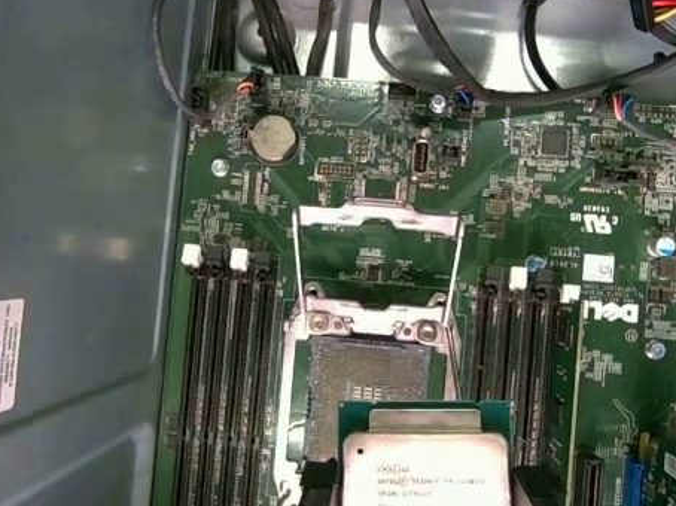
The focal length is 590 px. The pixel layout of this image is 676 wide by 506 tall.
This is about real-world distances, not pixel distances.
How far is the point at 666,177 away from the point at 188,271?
210 millimetres

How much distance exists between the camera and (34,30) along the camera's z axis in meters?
0.158

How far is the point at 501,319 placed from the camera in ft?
0.815

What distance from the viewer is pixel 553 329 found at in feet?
0.801

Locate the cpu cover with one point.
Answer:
[380,221]

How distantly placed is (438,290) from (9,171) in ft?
0.550

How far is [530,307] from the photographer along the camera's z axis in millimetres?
245

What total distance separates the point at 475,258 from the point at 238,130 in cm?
12.0

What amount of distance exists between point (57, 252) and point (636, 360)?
227mm

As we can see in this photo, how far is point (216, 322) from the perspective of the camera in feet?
0.857

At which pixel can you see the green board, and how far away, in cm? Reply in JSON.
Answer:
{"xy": [605, 188], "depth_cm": 24.9}

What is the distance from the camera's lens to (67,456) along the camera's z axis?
0.653 feet

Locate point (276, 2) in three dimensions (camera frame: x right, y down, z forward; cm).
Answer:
(-2.9, -11.8, 27.6)

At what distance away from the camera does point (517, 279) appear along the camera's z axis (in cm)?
23.5

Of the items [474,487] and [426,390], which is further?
[426,390]

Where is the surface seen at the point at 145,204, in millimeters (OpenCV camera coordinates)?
(-77, -20, 239)

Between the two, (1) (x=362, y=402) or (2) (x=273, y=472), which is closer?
(1) (x=362, y=402)

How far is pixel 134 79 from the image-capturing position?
219 millimetres

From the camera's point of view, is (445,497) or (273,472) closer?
(445,497)
